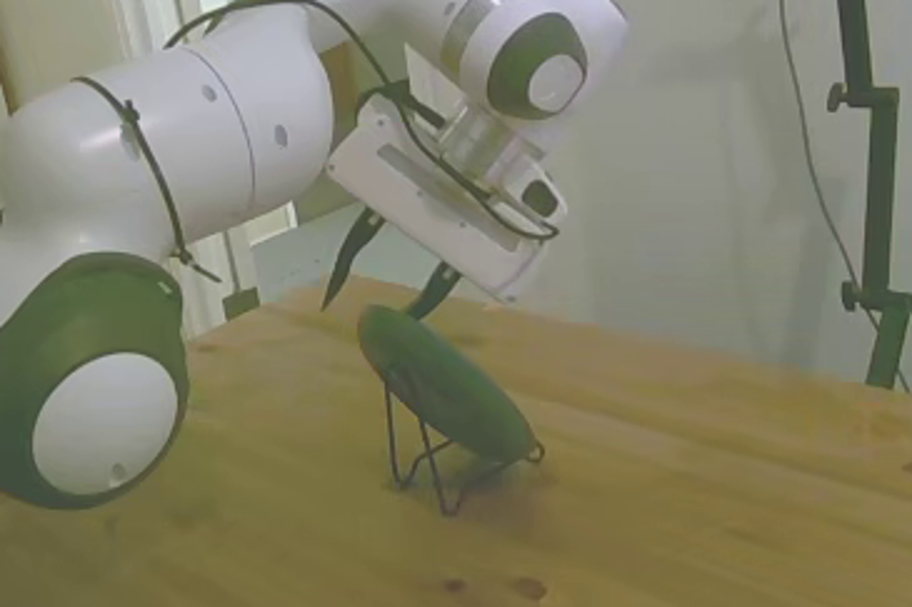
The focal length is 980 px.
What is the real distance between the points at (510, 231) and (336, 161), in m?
0.16
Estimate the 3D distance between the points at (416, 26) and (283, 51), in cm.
18.1
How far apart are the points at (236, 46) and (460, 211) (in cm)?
31.3
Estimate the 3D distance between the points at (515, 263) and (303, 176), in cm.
30.2
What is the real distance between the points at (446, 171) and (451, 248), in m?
0.07
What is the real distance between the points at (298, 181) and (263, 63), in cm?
7.0
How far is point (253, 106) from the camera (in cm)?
53.0
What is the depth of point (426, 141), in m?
0.81
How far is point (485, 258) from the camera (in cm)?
82.4
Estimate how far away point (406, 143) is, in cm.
81.1
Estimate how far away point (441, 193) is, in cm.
82.0
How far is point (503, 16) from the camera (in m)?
0.69
